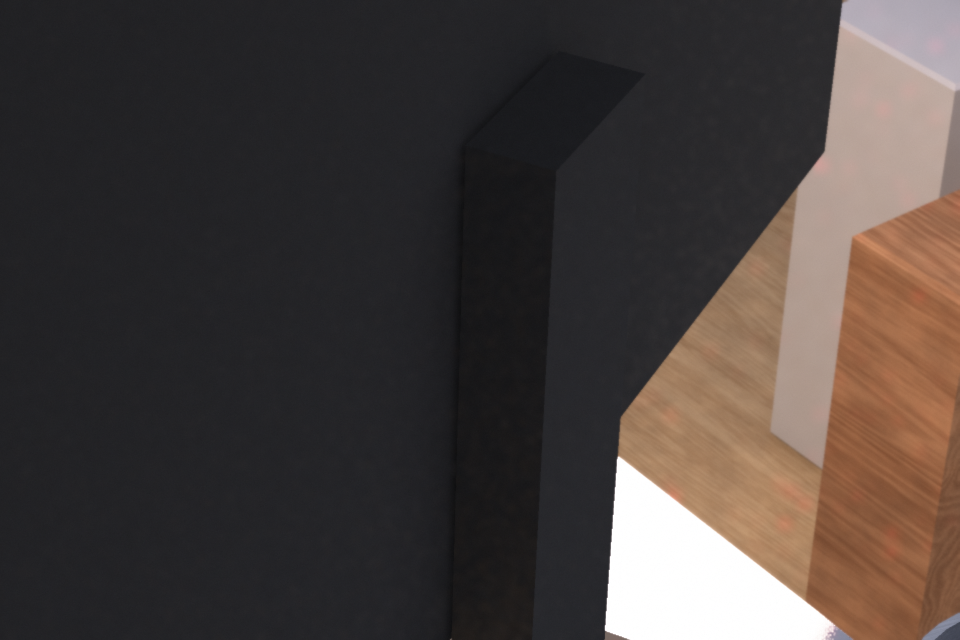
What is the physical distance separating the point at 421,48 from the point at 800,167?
361 millimetres

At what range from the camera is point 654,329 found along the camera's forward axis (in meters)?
0.855

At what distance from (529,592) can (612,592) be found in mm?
226

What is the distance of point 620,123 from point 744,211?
231mm

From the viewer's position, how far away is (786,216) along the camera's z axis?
292.4 cm

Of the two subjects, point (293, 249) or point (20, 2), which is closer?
point (20, 2)

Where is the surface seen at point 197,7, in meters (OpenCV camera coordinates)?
(-0.055, -0.061, 0.521)

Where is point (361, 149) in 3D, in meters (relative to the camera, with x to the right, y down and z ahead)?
(-0.027, -0.039, 0.610)

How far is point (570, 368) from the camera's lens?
0.705 metres

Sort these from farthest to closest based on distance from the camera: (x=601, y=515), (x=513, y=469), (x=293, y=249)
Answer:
(x=601, y=515), (x=513, y=469), (x=293, y=249)

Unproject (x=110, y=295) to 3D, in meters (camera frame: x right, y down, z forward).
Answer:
(-0.073, -0.005, 0.521)

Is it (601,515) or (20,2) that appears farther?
(601,515)

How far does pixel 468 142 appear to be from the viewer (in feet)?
2.175

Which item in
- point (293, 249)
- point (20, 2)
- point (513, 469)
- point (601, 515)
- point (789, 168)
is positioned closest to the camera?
point (20, 2)

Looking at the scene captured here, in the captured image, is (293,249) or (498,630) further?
(498,630)

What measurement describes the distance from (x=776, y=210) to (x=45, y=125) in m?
0.502

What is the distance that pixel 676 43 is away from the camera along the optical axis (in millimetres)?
794

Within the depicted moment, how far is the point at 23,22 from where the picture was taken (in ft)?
1.526

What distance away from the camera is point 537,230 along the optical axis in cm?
66.5

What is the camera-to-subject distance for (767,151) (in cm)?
91.6

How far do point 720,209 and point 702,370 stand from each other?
1806mm

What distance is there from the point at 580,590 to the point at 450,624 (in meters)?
0.041

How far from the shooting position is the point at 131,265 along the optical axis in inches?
20.69
